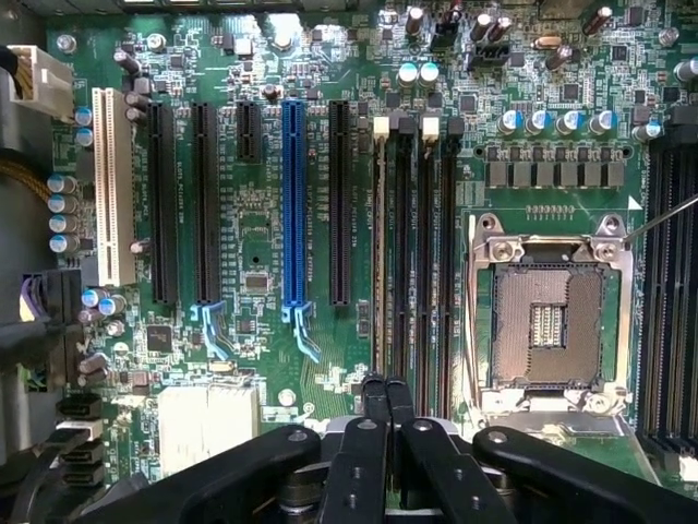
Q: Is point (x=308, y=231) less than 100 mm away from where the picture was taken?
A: No.
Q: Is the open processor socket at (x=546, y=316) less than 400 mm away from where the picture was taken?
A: Yes.
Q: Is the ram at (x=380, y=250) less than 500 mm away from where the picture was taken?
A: Yes.
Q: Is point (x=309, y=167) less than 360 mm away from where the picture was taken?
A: Yes.
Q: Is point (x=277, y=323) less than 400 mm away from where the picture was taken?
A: Yes.
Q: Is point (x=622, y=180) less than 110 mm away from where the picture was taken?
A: No.
